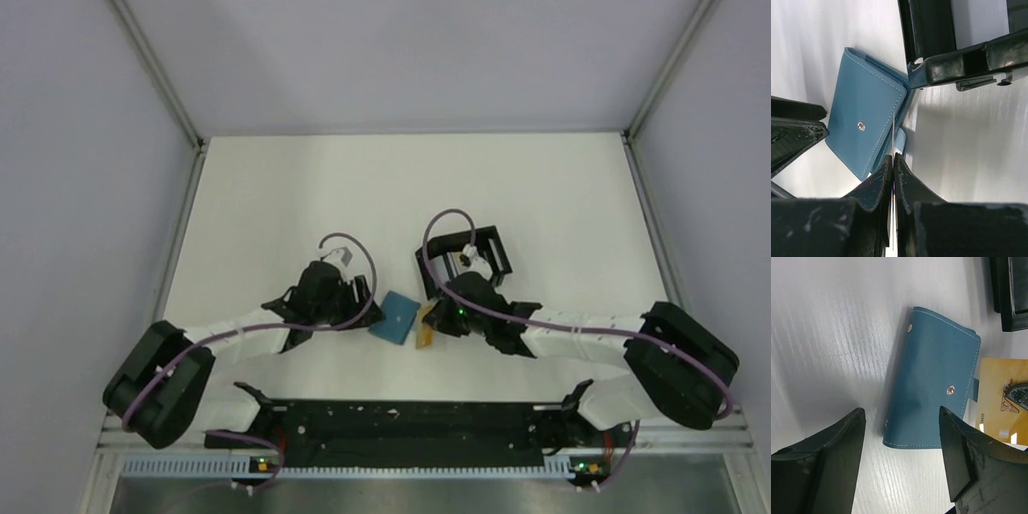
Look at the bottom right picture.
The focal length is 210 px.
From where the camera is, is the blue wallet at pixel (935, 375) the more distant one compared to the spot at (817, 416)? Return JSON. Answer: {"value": true}
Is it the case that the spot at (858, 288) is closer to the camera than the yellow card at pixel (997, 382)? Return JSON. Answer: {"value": true}
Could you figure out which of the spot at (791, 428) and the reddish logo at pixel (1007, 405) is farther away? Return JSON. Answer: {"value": "reddish logo at pixel (1007, 405)"}
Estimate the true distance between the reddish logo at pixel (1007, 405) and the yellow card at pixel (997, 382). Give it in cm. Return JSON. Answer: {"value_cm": 2.3}
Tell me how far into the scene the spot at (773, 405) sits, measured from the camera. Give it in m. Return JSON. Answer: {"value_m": 0.119}
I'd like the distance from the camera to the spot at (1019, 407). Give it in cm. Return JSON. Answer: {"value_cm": 18.5}
